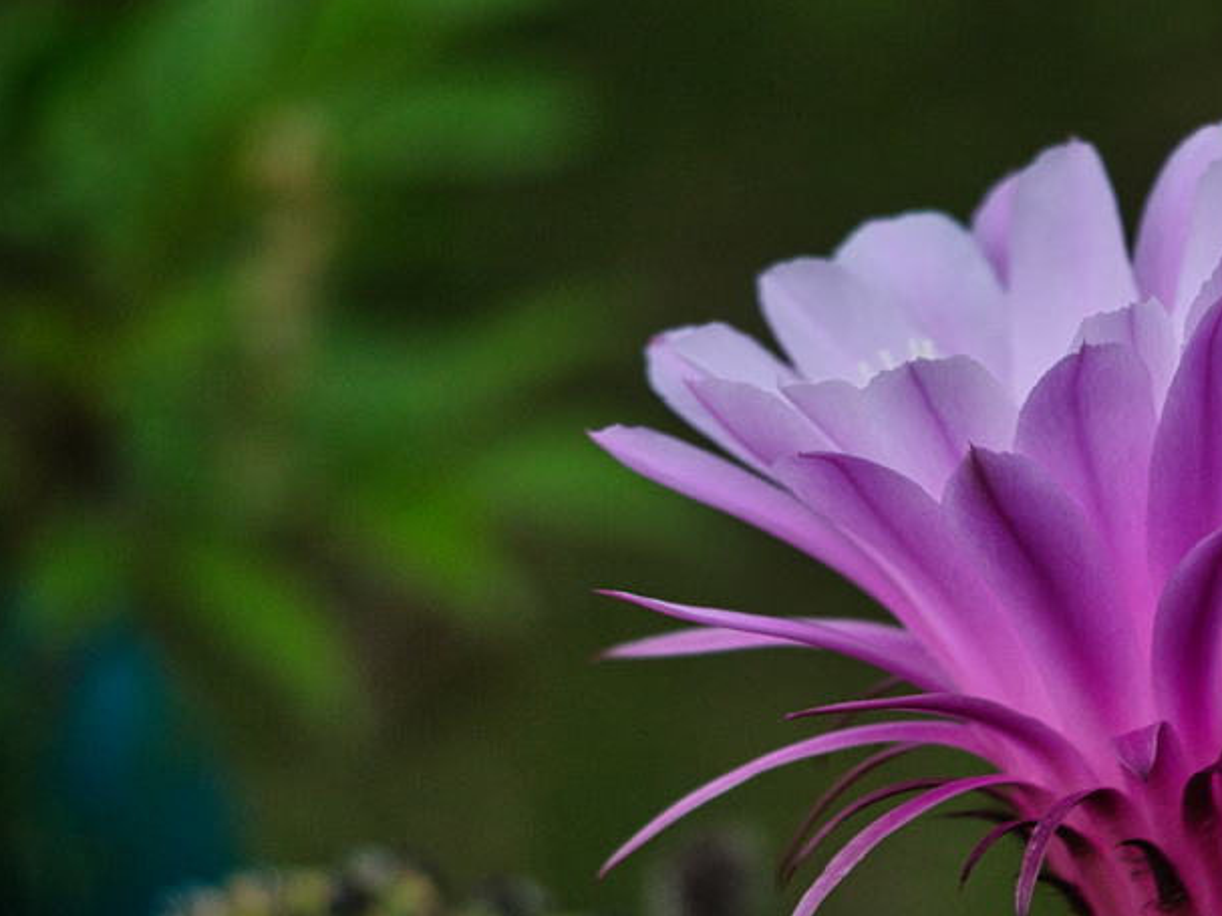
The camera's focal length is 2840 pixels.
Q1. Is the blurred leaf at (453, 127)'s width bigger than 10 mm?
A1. Yes

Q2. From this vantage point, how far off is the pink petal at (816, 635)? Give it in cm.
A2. 24.8 cm

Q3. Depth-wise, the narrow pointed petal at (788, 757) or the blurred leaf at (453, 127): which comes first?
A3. The narrow pointed petal

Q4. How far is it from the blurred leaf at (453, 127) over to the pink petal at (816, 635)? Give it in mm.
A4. 352 mm

